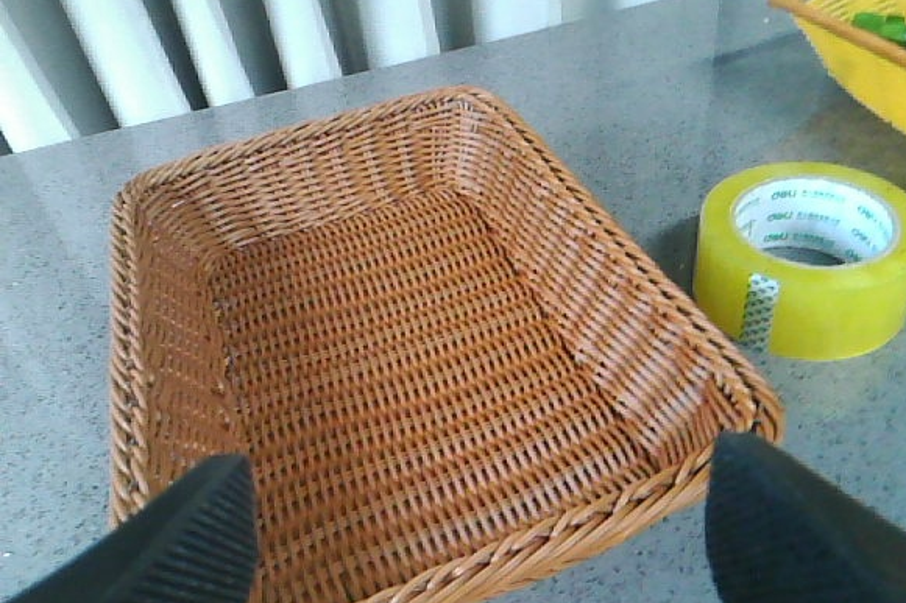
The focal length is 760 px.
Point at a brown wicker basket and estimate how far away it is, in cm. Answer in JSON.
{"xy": [379, 301], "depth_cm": 43.3}
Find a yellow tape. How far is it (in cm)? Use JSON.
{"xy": [796, 307], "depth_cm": 36.8}
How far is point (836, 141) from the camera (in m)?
0.53
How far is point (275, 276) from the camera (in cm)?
45.8
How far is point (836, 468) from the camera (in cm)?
33.4
